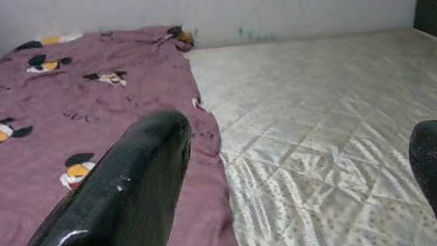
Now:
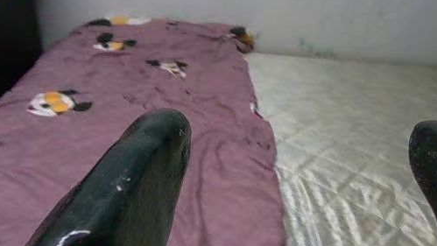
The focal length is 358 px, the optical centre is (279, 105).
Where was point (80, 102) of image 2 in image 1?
[19, 129]
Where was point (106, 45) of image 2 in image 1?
[40, 67]
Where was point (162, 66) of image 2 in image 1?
[101, 79]
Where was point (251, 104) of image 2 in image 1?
[193, 99]
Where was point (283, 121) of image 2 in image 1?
[226, 109]
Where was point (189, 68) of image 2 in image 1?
[129, 76]
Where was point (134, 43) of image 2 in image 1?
[69, 60]
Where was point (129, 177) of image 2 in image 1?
on the gripper
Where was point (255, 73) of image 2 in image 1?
[197, 69]
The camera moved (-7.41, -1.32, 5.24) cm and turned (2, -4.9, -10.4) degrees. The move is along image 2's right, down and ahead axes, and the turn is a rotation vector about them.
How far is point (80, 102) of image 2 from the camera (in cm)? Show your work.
Same point in image 1: (19, 129)
Lens distortion: small
With the camera's turn undone = (19, 129) rotated by (-2, 4.9, 10.4) degrees = (62, 98)
Shift in x = 62 - 80 = -18 px
Pixels from centre = 62 - 279 = -217 px
Depth = (focal length · move right - pixels from centre · move ahead) / shift = (358 · (-7.41) - (-217) · 5.24) / (-18) = (-2652.78 - (-1137.08)) / (-18) = -1515.7 / (-18) = 84.2 cm
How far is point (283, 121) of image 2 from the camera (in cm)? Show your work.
Same point in image 1: (226, 109)
Lens distortion: small
With the camera's turn undone = (226, 109) rotated by (-2, 4.9, 10.4) degrees = (256, 115)
Shift in x = 256 - 283 = -27 px
Pixels from centre = 256 - 279 = -23 px
Depth = (focal length · move right - pixels from centre · move ahead) / shift = (358 · (-7.41) - (-23) · 5.24) / (-27) = (-2652.78 - (-120.52)) / (-27) = -2532.26 / (-27) = 93.8 cm
